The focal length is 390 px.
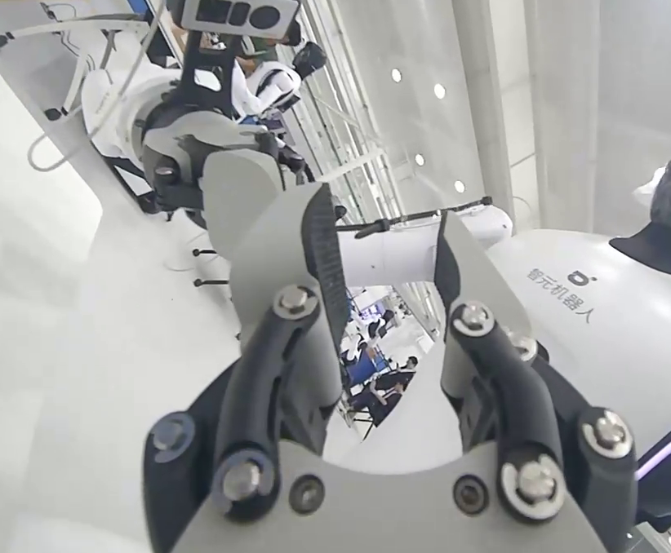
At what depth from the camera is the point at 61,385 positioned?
56.28 inches

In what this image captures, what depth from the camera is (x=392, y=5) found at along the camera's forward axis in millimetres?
5425

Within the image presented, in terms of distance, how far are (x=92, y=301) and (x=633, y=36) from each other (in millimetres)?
5132

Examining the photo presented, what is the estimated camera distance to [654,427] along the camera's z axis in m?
0.28

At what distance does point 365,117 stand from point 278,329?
731.6cm

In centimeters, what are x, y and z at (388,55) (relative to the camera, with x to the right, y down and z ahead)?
(87.0, -375.2, 612.8)

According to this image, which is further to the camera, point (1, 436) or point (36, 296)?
point (36, 296)

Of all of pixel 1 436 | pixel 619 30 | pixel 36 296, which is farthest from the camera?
pixel 619 30

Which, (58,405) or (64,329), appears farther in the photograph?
(58,405)

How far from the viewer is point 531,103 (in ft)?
16.60

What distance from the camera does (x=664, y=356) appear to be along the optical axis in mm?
279

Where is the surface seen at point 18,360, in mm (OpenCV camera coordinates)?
(-271, 71, 370)

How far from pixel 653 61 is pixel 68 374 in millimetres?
5206

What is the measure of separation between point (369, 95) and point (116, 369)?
6.10 m

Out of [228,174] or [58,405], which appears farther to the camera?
[58,405]

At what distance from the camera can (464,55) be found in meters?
5.12

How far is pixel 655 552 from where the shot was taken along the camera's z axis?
420.4 centimetres

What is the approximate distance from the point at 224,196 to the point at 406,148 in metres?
7.19

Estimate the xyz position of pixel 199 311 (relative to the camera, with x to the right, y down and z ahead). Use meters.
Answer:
(-0.933, 0.238, 2.889)

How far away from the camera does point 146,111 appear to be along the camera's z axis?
0.27 meters

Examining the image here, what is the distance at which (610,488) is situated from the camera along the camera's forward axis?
6.6 cm

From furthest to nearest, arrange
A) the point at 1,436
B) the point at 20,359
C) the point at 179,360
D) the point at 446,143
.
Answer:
1. the point at 446,143
2. the point at 179,360
3. the point at 20,359
4. the point at 1,436

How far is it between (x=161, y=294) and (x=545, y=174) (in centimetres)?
553.0
